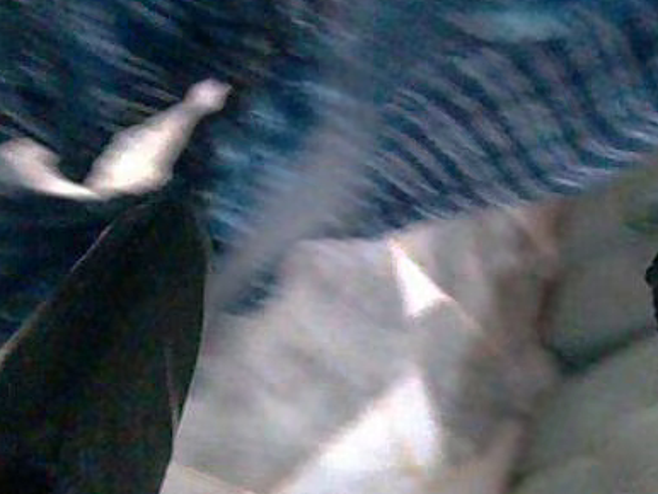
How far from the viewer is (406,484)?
3.126ft

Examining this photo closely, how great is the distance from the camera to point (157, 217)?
0.089 meters

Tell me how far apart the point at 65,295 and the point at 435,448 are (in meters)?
0.996

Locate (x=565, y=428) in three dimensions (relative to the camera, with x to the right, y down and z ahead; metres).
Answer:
(0.308, 0.236, 0.886)

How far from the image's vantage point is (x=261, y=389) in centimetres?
89.6

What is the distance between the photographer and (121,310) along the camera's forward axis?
74 millimetres

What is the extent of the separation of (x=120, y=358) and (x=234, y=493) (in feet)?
2.646

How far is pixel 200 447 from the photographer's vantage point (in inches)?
32.51

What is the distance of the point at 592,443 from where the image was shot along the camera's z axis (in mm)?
795

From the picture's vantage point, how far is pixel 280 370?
0.922 metres

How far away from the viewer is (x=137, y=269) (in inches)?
3.16

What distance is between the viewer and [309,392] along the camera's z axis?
3.060 ft

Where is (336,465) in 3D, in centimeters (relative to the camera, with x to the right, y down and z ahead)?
(1.1, 28.6, 90.9)

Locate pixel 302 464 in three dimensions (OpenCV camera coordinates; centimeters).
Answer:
(-3.2, 27.4, 88.3)
